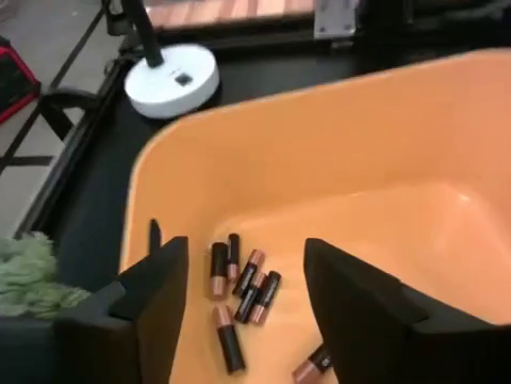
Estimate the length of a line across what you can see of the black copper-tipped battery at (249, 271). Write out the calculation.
Physical size ≈ 4.4 cm
Edge pixels: (238, 295), (260, 250)
Size in the image = √((260 - 238)² + (295 - 250)²) = 50 px
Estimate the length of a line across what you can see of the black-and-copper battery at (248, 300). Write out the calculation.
Physical size ≈ 4.4 cm
Edge pixels: (240, 321), (260, 273)
Size in the image = √((260 - 240)² + (321 - 273)²) = 52 px
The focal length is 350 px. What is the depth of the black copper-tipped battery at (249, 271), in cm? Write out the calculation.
Distance = focal length × physical size / size in the image = 350 × 4.4 / 50 = 30.8 cm
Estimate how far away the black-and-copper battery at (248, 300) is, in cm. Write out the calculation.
Distance = focal length × physical size / size in the image = 350 × 4.4 / 52 = 29.6 cm
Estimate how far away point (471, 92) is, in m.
0.26
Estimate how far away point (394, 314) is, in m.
0.06
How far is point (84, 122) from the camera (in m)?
0.51
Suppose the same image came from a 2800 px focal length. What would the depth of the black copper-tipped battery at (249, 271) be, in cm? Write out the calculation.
Distance = focal length × physical size / size in the image = 2800 × 4.4 / 50 = 246.4 cm
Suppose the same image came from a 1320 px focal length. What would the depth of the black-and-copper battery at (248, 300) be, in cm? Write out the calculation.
Distance = focal length × physical size / size in the image = 1320 × 4.4 / 52 = 111.7 cm
